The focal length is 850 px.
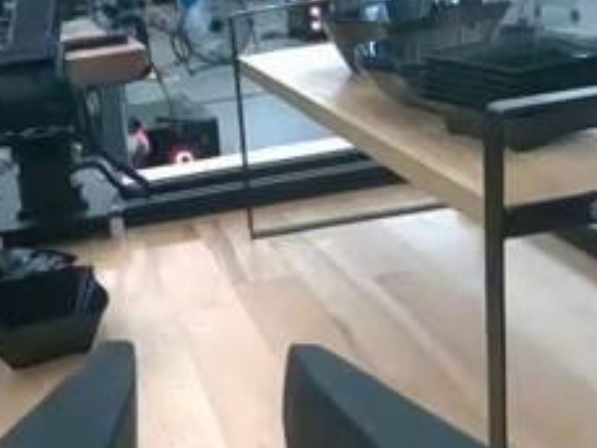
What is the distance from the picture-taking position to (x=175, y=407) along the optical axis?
464 millimetres

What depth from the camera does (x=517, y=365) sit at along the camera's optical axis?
1.660ft

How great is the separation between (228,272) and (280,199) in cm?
17.2

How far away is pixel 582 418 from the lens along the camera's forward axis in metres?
0.453

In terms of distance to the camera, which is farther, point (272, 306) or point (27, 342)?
point (272, 306)

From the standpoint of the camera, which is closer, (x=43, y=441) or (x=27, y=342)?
(x=43, y=441)

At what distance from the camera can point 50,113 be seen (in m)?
0.701

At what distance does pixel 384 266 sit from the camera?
65.0 cm

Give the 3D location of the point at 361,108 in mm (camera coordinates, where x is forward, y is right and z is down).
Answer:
(480, 31, -63)

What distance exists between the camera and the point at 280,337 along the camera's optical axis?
54.5 centimetres

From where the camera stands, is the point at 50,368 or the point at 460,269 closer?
the point at 50,368

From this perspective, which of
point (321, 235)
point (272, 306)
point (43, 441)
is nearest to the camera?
point (43, 441)

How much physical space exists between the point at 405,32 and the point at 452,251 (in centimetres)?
24.4

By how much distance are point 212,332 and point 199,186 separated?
0.937 ft

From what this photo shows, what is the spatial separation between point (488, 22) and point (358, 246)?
0.862ft

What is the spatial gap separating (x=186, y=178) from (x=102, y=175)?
0.085 m

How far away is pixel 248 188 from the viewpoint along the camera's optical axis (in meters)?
0.808

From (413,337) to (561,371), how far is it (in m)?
0.082

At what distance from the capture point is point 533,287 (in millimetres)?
601

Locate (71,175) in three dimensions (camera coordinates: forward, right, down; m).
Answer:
(0.746, -0.205, -0.044)

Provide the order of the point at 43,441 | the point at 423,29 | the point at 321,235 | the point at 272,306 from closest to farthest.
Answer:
the point at 43,441 → the point at 423,29 → the point at 272,306 → the point at 321,235

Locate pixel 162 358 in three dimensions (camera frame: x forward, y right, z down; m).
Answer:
(0.526, -0.085, 0.084)

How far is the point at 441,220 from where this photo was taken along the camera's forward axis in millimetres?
736
